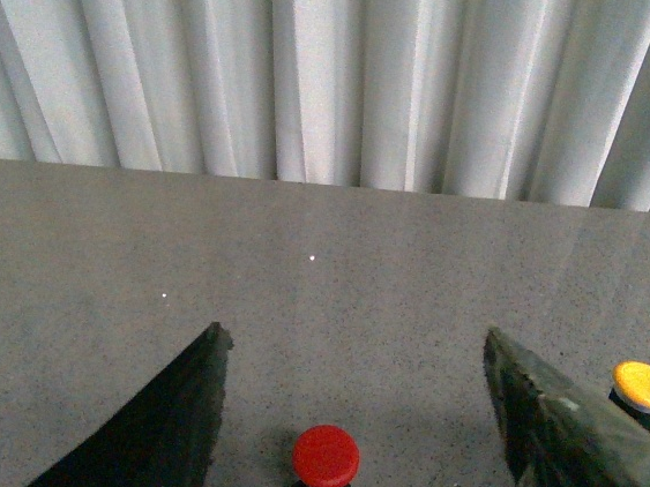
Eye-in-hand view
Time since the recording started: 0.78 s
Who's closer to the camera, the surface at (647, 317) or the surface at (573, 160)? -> The surface at (647, 317)
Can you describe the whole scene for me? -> A plain grey surface fills most of the view, with pale grey folds of curtain-like material behind it. Two dark gripper fingers come in from the bottom left and bottom right. A round red-topped object sits between them at the bottom edge, and a yellow-topped one is at the right edge.
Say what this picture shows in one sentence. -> A dark gripper is reaching over a grey surface with a round red-topped object and a round yellow-topped object on it, in front of a pale curtain.
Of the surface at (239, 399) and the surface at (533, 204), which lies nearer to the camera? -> The surface at (239, 399)
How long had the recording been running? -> The recording had been running for 0.78 s.
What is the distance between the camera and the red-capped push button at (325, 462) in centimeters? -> 25.1 cm
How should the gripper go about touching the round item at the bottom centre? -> Close the fingers and press down gently on the middle of its top, since it looks like a push button.
